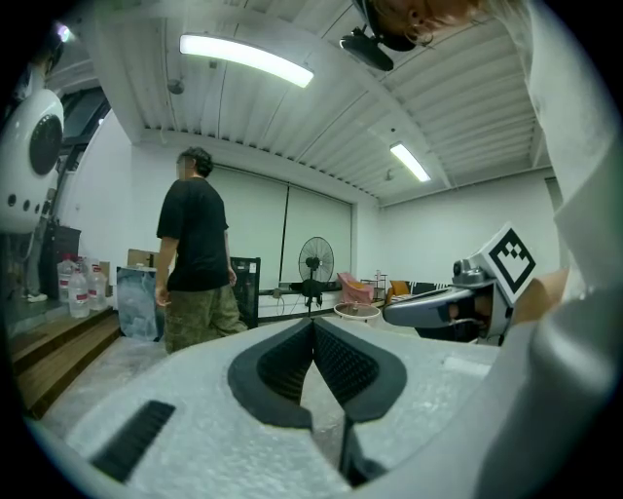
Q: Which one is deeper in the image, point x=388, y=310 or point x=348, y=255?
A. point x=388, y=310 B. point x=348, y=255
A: B.
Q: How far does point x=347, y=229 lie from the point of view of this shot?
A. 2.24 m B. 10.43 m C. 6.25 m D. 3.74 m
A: D.
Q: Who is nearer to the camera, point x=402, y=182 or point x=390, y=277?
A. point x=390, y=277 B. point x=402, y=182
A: B.
